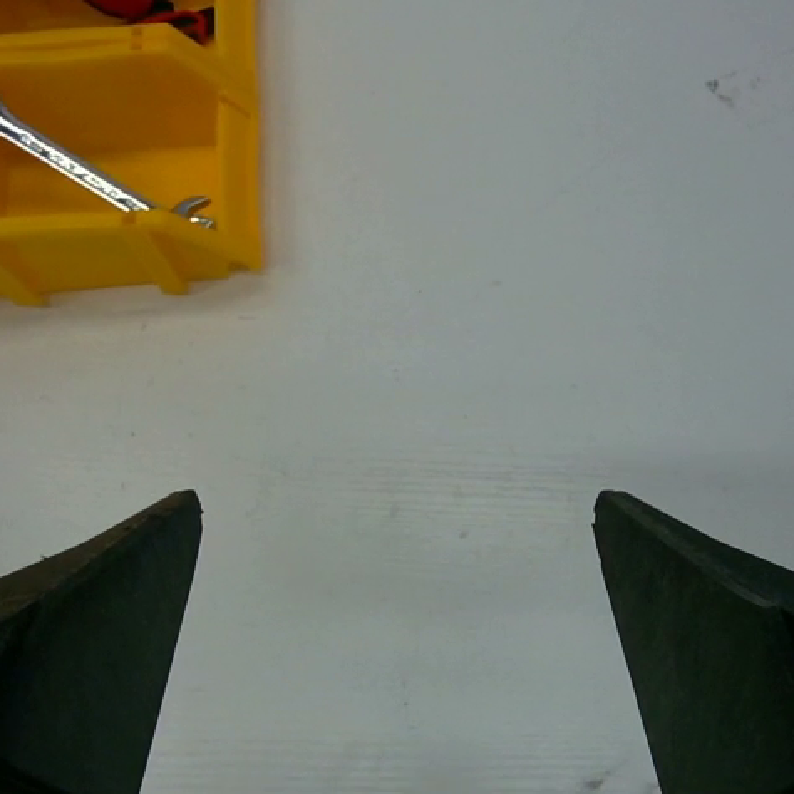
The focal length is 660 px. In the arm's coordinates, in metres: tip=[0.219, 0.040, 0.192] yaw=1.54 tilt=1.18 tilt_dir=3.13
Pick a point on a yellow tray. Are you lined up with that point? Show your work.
Yellow tray: at (154, 108)
Where the gripper would land if lowered vertically: (425, 583)
Error right in the picture ≈ -0.156 m
Error up in the picture ≈ 0.278 m
Picture right, in the arm's axes = (cos(yaw), sin(yaw)) = (cos(1.54), sin(1.54)) = (0.031, 1.000)
Picture up, in the arm's axes = (-sin(yaw), cos(yaw)) = (-1.000, 0.031)
Move = error right × picture right + error up × picture up = -0.156 × (0.031, 1.000) + 0.278 × (-1.000, 0.031) = (-0.283, -0.147) m
Target = tip + move = (0.219, 0.040) + (-0.283, -0.147) = (-0.064, -0.107) m
Distance to move = √((-0.283)² + (-0.147)²) = 0.319 m
Lined up (within 0.02 m)? 0.319 ≥ 0.02, so no
